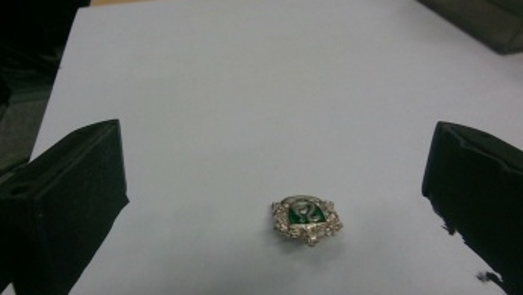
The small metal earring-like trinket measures 3.2 cm across.
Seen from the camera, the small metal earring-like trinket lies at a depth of 16.8 cm.
